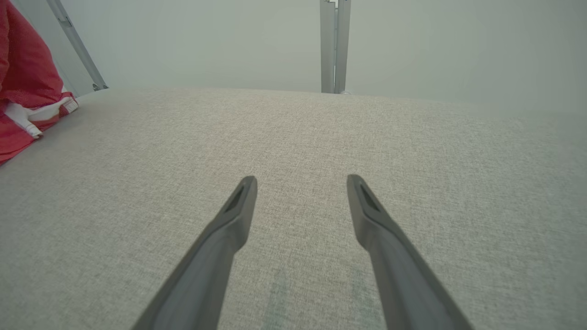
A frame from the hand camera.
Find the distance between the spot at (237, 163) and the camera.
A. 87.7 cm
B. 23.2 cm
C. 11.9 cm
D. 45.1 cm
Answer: B. 23.2 cm
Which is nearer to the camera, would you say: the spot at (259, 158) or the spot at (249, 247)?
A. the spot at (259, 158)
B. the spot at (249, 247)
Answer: B. the spot at (249, 247)
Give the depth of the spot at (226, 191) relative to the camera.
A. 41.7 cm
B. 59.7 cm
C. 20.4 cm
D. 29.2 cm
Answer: C. 20.4 cm
